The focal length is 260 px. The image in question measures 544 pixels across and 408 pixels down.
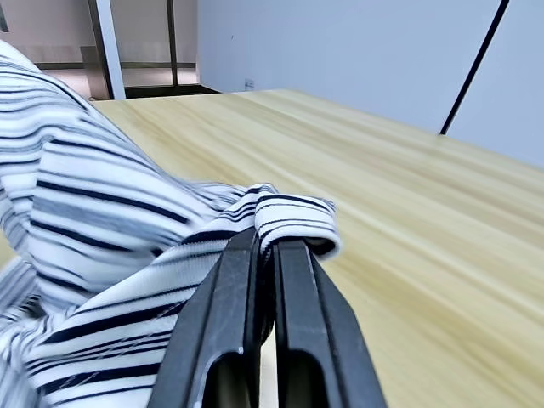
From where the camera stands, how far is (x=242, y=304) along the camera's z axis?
0.202 ft

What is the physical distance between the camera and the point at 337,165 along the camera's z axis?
1.514 feet

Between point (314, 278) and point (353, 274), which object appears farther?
point (353, 274)

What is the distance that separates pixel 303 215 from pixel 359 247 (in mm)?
215

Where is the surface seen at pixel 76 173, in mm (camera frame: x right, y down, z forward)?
(-92, -21, 122)

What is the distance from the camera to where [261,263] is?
0.079 m

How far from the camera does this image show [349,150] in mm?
531

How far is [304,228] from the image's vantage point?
87 millimetres

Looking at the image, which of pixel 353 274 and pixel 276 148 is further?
pixel 276 148

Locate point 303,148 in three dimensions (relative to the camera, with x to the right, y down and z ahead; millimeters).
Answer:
(65, -140, 513)

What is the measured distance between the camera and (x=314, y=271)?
0.227 ft

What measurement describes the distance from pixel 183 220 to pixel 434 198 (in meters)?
0.410

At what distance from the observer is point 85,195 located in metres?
0.120

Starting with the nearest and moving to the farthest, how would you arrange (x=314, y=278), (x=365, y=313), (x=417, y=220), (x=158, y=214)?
1. (x=314, y=278)
2. (x=158, y=214)
3. (x=365, y=313)
4. (x=417, y=220)

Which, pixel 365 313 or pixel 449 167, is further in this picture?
pixel 449 167

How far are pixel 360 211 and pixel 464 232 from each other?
0.433 feet

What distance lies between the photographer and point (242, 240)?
0.081m

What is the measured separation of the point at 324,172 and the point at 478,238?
227 millimetres

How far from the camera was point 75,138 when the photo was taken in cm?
12.8

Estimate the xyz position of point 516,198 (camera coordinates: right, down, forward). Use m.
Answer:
(0.416, -0.034, 0.435)

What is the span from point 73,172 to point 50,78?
81 millimetres

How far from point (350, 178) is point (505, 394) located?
31.8 centimetres

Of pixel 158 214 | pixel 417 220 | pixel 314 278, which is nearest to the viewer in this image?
pixel 314 278
